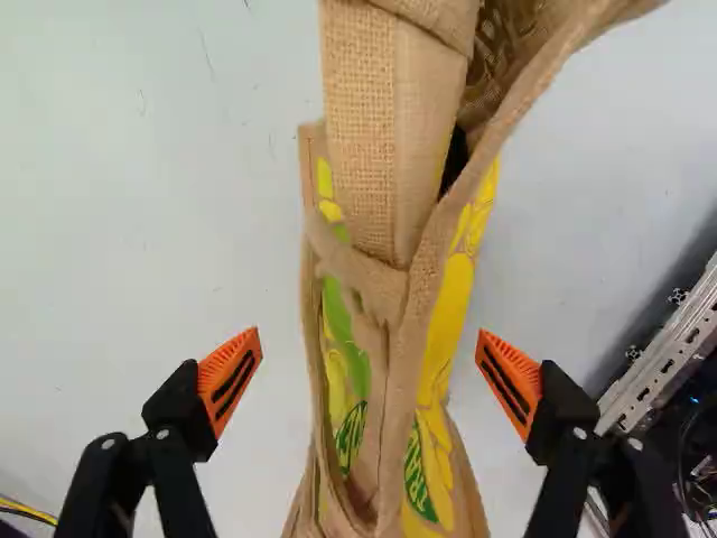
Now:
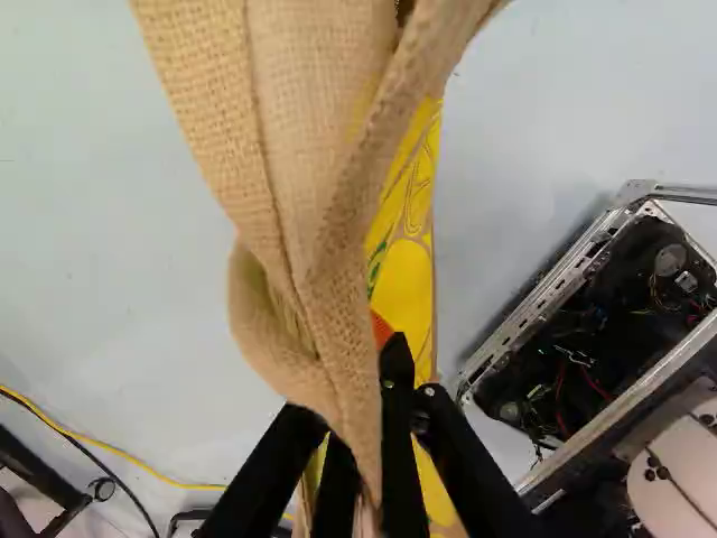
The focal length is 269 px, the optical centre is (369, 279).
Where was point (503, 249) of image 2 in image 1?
[614, 262]
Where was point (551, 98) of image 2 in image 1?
[662, 30]
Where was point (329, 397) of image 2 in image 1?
moved
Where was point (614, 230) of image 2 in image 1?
out of view
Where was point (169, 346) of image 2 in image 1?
hidden
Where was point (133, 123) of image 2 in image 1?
[76, 199]
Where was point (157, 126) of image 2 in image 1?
[105, 195]
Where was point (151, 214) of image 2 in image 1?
[127, 307]
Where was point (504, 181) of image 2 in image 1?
[608, 165]
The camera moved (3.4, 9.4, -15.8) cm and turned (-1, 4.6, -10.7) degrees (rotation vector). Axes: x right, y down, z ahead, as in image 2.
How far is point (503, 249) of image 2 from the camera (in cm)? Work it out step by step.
In image 1: (614, 262)
Lens distortion: small
Corrected for the turn = (614, 262) rotated by (1, -4.6, 10.7) degrees = (577, 299)
Disparity in x = 577 - 503 = 74 px
Pixels from centre = 577 - 369 = 208 px
Depth = (focal length * move right - pixels from centre * move ahead) / disparity = (269 * 3.4 - 208 * (-15.8)) / 74 = (914.6 - (-3286.4)) / 74 = 4201 / 74 = 56.8 cm
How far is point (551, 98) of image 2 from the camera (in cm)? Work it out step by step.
In image 1: (662, 30)
Lens distortion: too large to triangulate
Depth by eye ~ 45.6 cm
